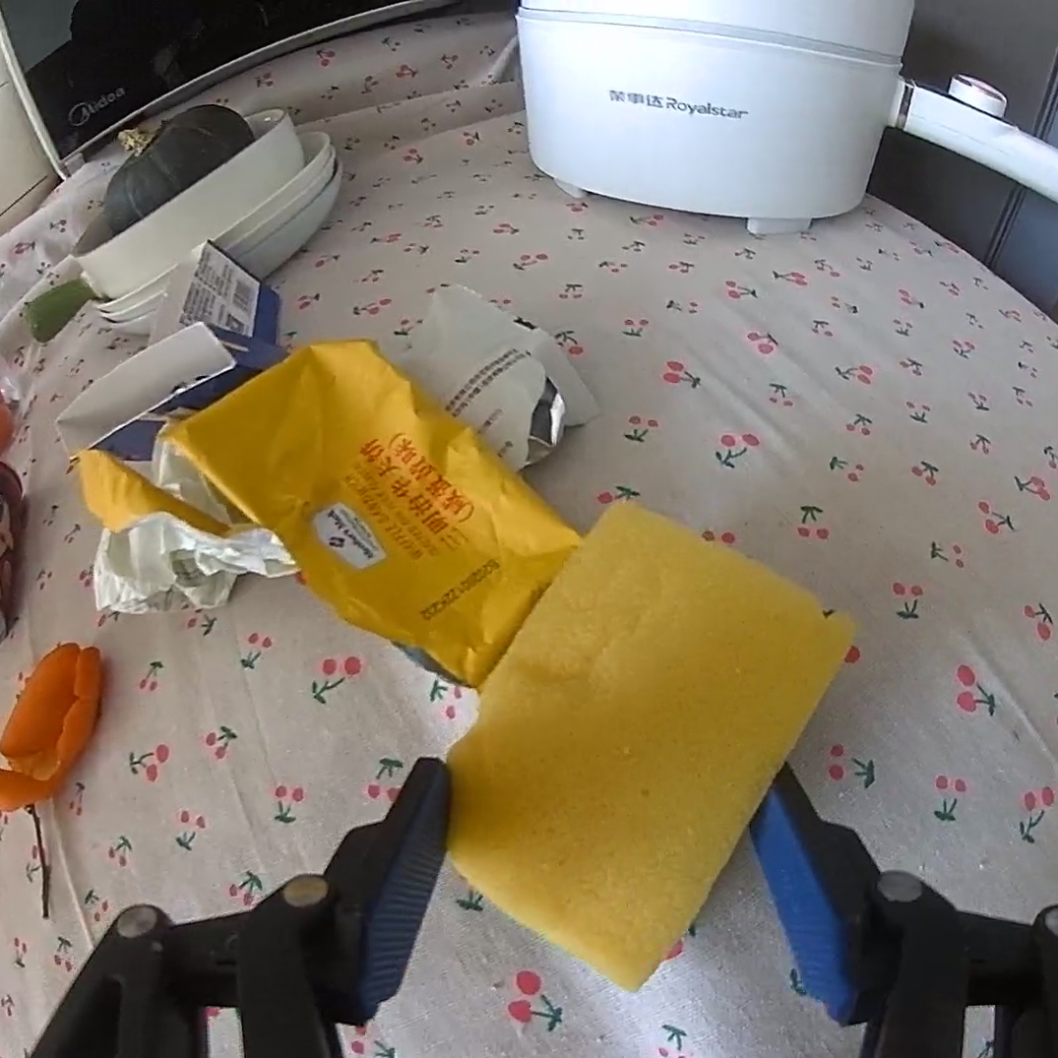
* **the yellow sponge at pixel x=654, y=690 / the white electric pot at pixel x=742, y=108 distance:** 27 cm
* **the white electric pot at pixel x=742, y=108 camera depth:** 20 cm
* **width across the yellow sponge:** 6 cm
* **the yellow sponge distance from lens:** 12 cm
